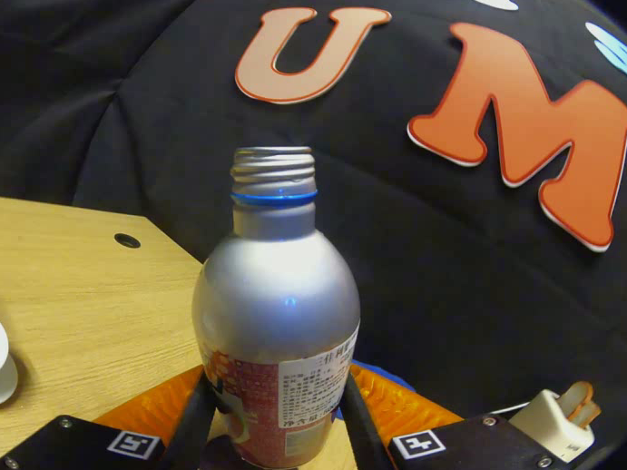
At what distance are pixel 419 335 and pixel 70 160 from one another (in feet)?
2.816

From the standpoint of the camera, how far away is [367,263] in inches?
15.63

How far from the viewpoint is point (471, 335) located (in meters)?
0.340

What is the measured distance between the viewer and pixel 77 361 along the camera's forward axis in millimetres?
168

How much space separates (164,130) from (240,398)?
562 mm

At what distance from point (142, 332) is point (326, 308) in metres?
0.266

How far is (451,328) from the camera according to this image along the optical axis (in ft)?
1.156

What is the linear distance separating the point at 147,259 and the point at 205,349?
1.293 ft

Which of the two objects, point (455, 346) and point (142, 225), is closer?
point (455, 346)

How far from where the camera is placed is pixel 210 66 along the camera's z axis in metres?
0.480

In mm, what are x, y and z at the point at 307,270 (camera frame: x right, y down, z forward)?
(-2, 12, 84)

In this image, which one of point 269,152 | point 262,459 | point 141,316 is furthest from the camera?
point 141,316

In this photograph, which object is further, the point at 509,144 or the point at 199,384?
the point at 509,144

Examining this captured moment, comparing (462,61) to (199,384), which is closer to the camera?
(199,384)

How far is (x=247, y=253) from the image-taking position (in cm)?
8.4

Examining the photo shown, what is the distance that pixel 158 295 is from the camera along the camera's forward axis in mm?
333

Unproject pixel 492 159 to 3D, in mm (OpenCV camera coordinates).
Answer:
(239, -113, 318)

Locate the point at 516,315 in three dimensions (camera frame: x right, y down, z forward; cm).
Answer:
(28.1, 11.7, 30.8)

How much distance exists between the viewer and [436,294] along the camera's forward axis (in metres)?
0.360

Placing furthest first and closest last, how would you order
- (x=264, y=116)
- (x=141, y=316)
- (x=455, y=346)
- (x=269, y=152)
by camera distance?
(x=264, y=116) > (x=455, y=346) > (x=141, y=316) > (x=269, y=152)

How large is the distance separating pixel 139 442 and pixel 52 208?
0.558m

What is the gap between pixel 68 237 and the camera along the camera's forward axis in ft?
1.081

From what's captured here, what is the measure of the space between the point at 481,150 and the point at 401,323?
0.948 ft
